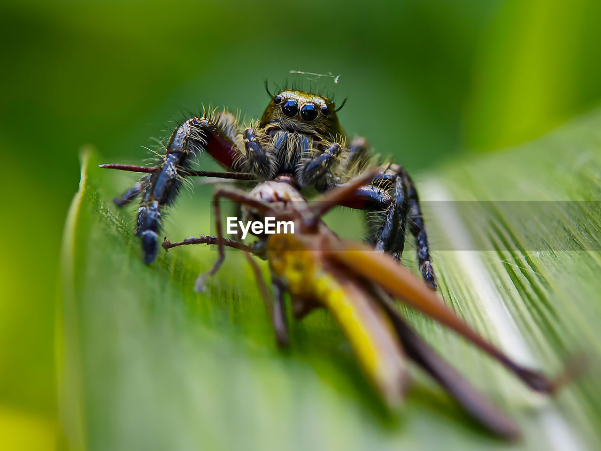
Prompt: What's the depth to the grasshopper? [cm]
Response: Its depth is about 2.4 cm.

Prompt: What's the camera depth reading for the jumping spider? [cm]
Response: Roughly 3.7 cm.

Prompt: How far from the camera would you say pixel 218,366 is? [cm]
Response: Around 2.5 cm.

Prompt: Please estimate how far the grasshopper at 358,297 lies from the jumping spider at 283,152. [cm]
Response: Straight line: 1.5 cm.

